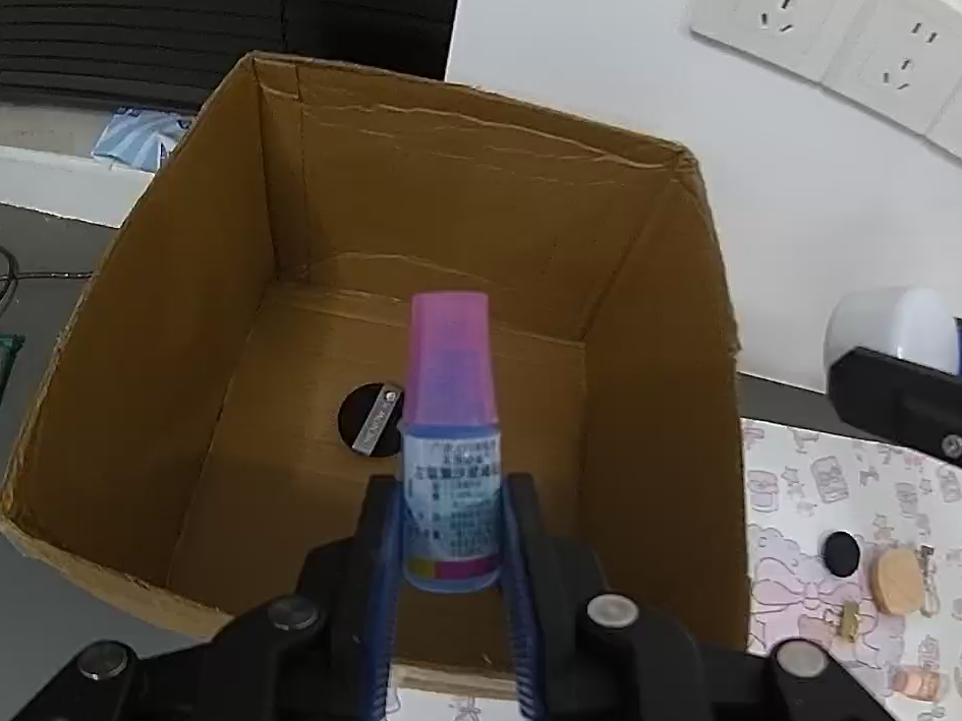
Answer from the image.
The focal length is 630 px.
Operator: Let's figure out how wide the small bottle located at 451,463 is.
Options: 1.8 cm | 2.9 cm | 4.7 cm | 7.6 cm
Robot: 1.8 cm
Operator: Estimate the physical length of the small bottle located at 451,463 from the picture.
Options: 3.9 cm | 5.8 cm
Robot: 5.8 cm
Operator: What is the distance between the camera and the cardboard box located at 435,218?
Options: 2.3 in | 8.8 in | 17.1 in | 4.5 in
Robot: 17.1 in
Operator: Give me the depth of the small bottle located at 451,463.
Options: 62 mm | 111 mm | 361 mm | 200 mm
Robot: 111 mm
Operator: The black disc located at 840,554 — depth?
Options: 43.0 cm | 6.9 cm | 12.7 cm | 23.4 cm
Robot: 43.0 cm
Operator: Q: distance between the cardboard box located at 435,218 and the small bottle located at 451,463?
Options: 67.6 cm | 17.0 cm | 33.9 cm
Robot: 33.9 cm
